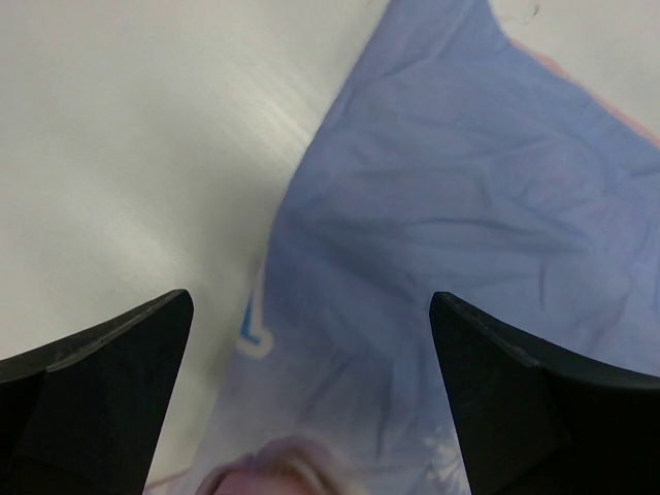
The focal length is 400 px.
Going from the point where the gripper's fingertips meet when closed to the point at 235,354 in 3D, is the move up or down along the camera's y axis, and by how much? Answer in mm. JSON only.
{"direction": "down", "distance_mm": 28}

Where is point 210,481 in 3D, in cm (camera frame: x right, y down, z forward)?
(-5.4, 10.6, 18.6)

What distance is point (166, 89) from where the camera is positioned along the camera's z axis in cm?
16.1

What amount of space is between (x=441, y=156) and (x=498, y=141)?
2.7cm

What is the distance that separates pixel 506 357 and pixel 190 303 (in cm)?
11.1

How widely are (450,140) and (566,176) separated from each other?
59 millimetres

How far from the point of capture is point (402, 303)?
18.4 centimetres

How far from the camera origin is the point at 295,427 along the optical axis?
18.7 centimetres

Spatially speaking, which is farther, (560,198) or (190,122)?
(560,198)

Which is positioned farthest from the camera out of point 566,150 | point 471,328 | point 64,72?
point 566,150

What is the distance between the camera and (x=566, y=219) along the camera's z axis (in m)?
0.188

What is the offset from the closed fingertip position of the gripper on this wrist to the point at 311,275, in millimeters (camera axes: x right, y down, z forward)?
(-1, -7, 29)

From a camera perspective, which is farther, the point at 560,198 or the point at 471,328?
the point at 560,198

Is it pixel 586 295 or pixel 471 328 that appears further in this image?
pixel 586 295

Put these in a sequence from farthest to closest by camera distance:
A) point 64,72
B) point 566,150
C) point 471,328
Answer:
point 566,150, point 64,72, point 471,328

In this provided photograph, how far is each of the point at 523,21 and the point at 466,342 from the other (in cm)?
14.9

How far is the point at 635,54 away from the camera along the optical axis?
182mm

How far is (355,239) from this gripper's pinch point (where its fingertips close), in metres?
0.041

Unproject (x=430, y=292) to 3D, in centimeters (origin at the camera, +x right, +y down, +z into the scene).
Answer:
(4.8, 1.8, 18.5)

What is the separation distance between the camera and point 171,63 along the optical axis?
160mm

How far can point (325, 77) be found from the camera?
168 millimetres

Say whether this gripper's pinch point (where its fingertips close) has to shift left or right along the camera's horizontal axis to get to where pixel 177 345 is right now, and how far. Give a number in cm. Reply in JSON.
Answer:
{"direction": "left", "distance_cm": 4.5}

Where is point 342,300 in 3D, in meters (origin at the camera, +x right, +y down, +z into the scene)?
(0.008, 0.021, 0.181)

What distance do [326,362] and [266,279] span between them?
0.047m

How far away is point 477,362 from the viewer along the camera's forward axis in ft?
0.342

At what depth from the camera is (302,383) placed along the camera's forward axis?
0.185 meters
